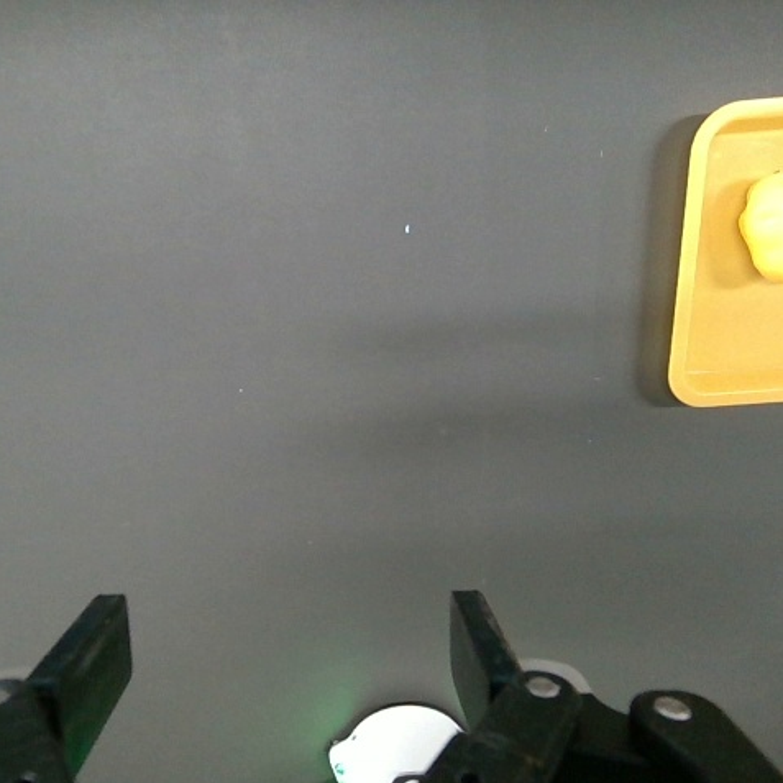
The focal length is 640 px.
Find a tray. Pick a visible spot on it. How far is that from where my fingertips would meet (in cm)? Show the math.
Where the fingertips would meet: at (291, 641), depth: about 16.4 cm
Tray: at (755, 340), depth: about 59.8 cm
Forward = object depth - fingertip depth = 59.8 - 16.4 = 43.4 cm
Right of the fingertips: about 41.2 cm
Down from the fingertips: about -12.0 cm
Total distance = sqrt(forward^2 + right^2 + down^2) = sqrt(43.4^2 + 41.2^2 + (-12.0)^2) = 61.0 cm
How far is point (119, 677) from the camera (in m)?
0.145
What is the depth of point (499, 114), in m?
0.541
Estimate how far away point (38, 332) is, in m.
0.609
